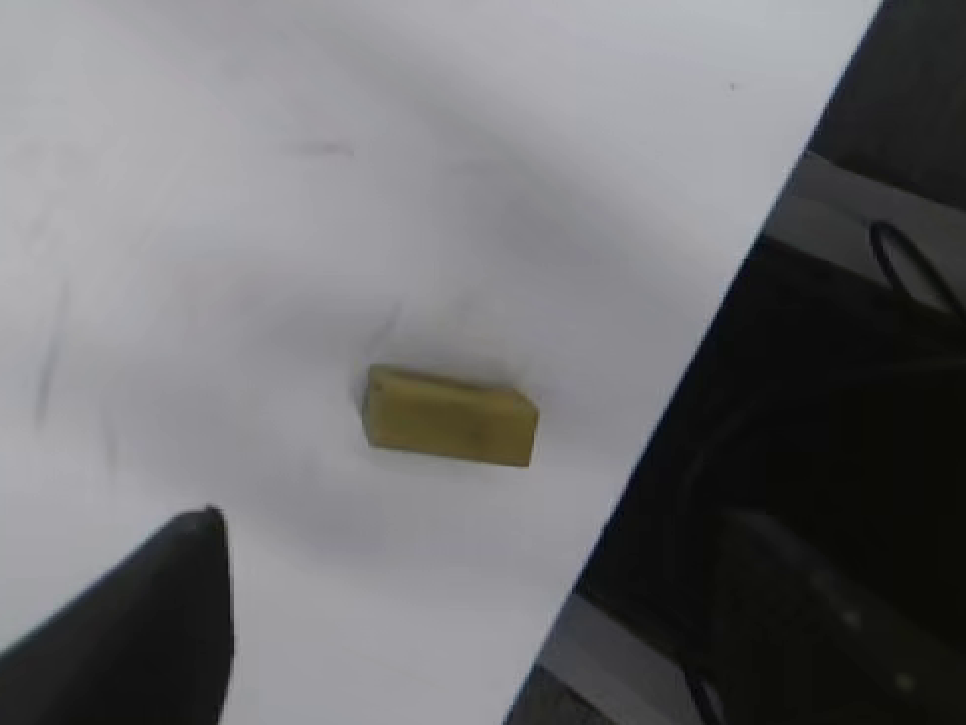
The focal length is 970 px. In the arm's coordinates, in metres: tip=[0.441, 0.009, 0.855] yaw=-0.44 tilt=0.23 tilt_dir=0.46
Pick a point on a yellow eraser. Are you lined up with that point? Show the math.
Yellow eraser: pixel (450, 416)
Spot straight below the gripper: (412, 419)
Error right in the image ≈ 0.008 m
Error up in the image ≈ 0.000 m
Image right, in the arm's axes = (cos(yaw), sin(yaw)) = (cos(-0.44), sin(-0.44)) = (0.905, -0.426)
Image up, in the arm's axes = (-sin(yaw), cos(yaw)) = (0.426, 0.905)
Move = error right · image right + error up · image up = 0.008 · (0.905, -0.426) + 0.000 · (0.426, 0.905) = (0.007, -0.003) m
Target = tip + move = (0.441, 0.009) + (0.007, -0.003) = (0.448, 0.006) m
Distance to move = √(0.007² + (-0.003)²) = 0.008 m
Lined up (within 0.02 m)? 0.008 < 0.02, so yes
